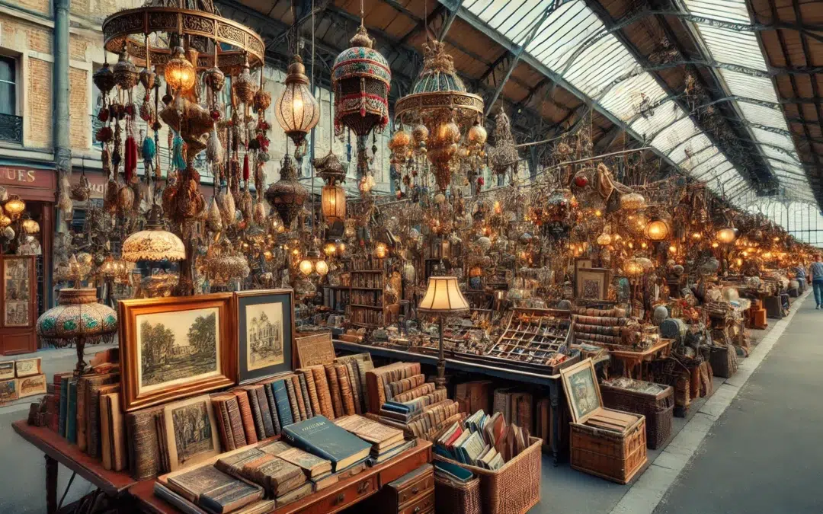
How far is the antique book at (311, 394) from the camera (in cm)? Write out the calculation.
Endpoints: (303, 368), (320, 414)
Physical size ≈ 30.5 cm
Size in the image = sqrt((320 - 303)^2 + (414 - 368)^2) = 49 px
Focal length ≈ 460 px
Distance from the camera = focal length * physical size / size in the image = 460 * 30.5 / 49 = 286.3 cm
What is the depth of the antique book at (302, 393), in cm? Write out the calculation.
Endpoints: (297, 374), (306, 418)
Physical size ≈ 27.8 cm
Size in the image = sqrt((306 - 297)^2 + (418 - 374)^2) = 45 px
Distance from the camera = focal length * physical size / size in the image = 460 * 27.8 / 45 = 284.2 cm
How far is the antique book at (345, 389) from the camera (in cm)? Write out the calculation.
Endpoints: (341, 363), (350, 415)
Physical size ≈ 34.7 cm
Size in the image = sqrt((350 - 341)^2 + (415 - 363)^2) = 53 px
Distance from the camera = focal length * physical size / size in the image = 460 * 34.7 / 53 = 301.2 cm
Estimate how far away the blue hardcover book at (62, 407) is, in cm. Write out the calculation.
Endpoints: (64, 377), (61, 436)
Physical size ≈ 32.9 cm
Size in the image = sqrt((64 - 61)^2 + (436 - 377)^2) = 59 px
Distance from the camera = focal length * physical size / size in the image = 460 * 32.9 / 59 = 256.5 cm
